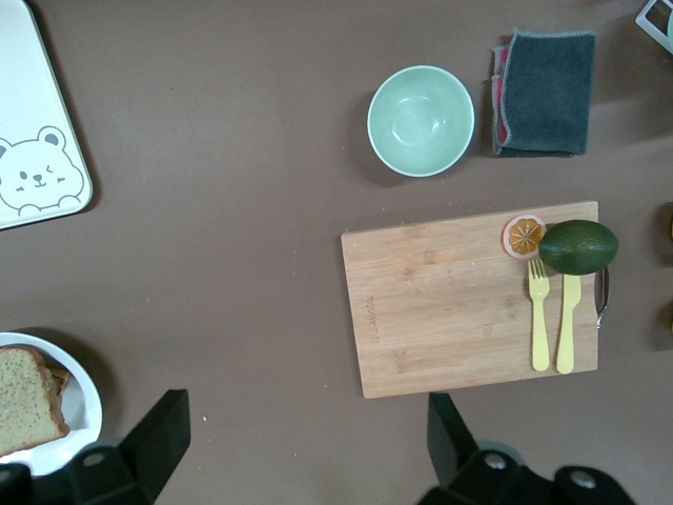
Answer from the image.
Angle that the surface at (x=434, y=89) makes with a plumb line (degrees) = 40 deg
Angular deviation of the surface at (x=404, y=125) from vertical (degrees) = 83 deg
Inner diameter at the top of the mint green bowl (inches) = 4.3 inches
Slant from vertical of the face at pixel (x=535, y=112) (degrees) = 76 deg
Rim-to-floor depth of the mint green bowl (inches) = 1.5 inches
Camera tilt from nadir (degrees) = 12 deg
